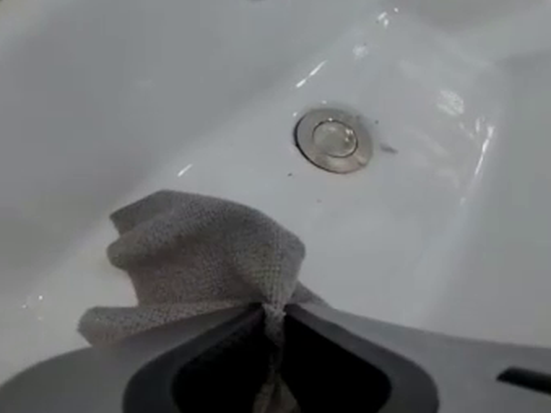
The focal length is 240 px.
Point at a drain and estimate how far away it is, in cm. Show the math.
Position in the image: (334, 139)
Opposite edges: (300, 122), (369, 157)
Span in pixels = √((369 − 300)² + (157 − 122)²) = 77 px
Physical span ≈ 6.0 cm
Depth = focal length × physical span / span in pixels = 240 × 6.0 / 77 = 18.7 cm
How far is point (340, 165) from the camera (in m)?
0.173
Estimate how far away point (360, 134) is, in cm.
18.6
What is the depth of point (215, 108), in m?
0.159
